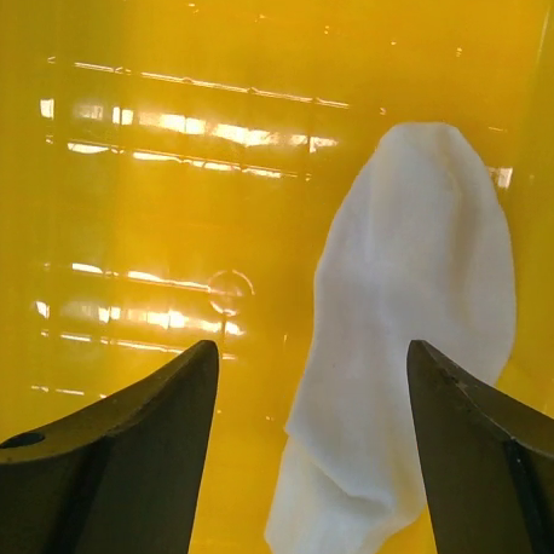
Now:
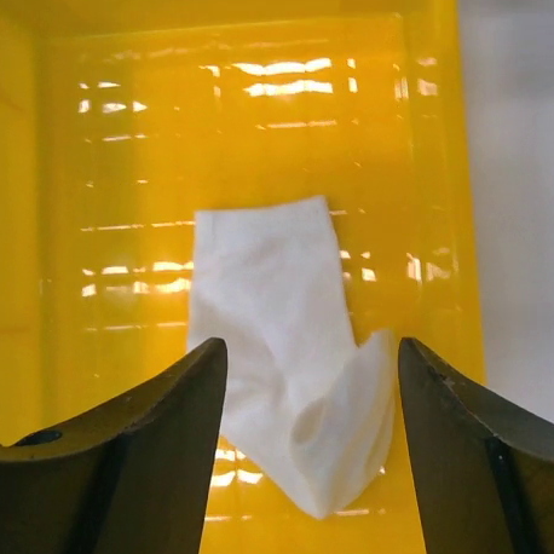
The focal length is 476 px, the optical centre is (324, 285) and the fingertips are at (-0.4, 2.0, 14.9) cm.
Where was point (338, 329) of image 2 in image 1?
[374, 343]
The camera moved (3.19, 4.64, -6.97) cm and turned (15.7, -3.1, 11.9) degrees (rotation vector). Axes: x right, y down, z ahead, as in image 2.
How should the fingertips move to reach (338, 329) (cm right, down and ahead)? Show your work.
Same point in image 1: (374, 343)
Lens distortion: small
Without the rotation = (374, 343) rotated by (-15.7, 3.1, -11.9) degrees = (431, 468)
Disparity in y = 468 − 329 = 139 px
Pixels from centre = 468 − 285 = 183 px
Depth = (focal length × move down − pixels from centre × move ahead) ÷ disparity = (476 × 4.64 − 183 × (-6.97)) ÷ 139 = (2208.64 − (-1275.51)) ÷ 139 = 3484.15 ÷ 139 = 25.1 cm
Right of the camera = (x − centre x) × depth ÷ focal length = (338 − 324) × 25.1 ÷ 476 = 0.7 cm
Down from the camera = (y − centre y) × depth ÷ focal length = (329 − 285) × 25.1 ÷ 476 = 2.3 cm
From the fingertips = (right, down, depth) − fingertips = (0.7, 2.3, 25.1) − (-0.4, 2.0, 14.9) = (1.1, 0.3, 10.2) cm
Between the fingers? no
